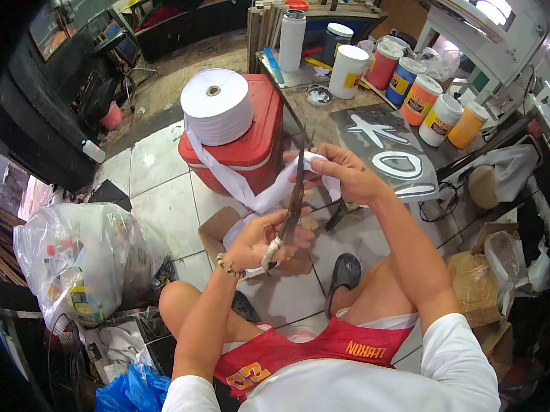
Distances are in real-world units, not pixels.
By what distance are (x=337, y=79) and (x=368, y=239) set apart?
2.032 feet

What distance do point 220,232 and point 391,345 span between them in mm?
561

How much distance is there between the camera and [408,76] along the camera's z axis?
47.5cm

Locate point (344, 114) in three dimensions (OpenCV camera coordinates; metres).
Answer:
(0.211, -0.285, 0.587)

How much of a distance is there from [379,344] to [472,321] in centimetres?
41.2

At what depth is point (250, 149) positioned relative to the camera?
628 millimetres

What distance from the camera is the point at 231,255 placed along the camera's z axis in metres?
0.338

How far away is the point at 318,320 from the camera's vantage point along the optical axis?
0.735m

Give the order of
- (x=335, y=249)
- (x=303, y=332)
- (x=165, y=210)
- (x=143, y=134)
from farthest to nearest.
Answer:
1. (x=143, y=134)
2. (x=165, y=210)
3. (x=335, y=249)
4. (x=303, y=332)

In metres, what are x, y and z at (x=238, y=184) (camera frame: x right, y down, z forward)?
(-0.118, -0.068, 0.672)

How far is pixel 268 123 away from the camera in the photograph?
65.4cm

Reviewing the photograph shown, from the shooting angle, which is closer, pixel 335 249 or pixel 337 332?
pixel 337 332

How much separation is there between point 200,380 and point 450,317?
16.21 inches

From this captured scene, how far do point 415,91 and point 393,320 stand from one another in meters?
0.644

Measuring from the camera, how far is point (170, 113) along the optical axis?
3.765 ft

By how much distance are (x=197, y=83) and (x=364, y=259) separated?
0.908m

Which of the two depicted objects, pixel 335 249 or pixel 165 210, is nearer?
pixel 335 249

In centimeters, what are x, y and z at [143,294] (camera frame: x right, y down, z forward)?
(-55.9, 36.3, 70.4)

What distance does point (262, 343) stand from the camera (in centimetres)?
43.3

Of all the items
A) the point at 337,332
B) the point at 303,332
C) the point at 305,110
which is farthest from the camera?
the point at 303,332

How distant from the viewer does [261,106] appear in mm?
684

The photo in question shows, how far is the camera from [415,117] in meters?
0.530
